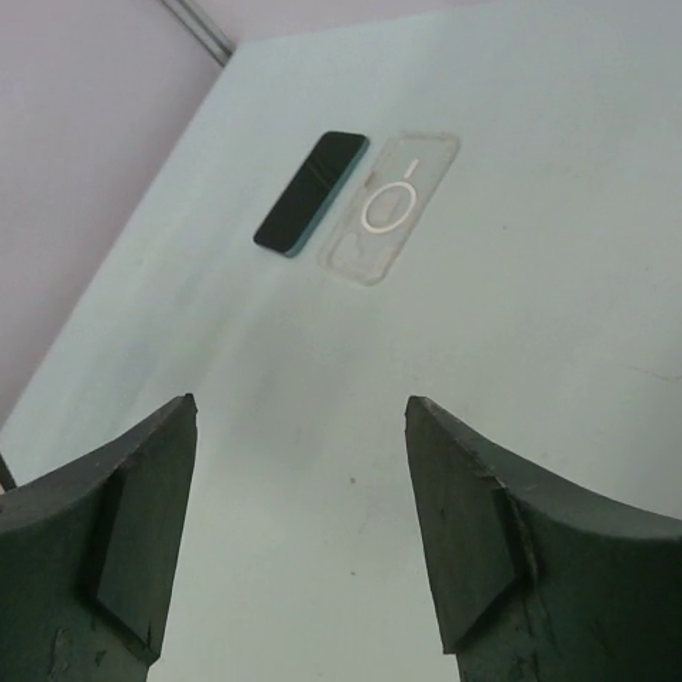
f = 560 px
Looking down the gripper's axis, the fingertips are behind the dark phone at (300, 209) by 37.8 centimeters.
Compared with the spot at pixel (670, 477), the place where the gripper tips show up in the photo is higher.
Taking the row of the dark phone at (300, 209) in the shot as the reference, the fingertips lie below it.
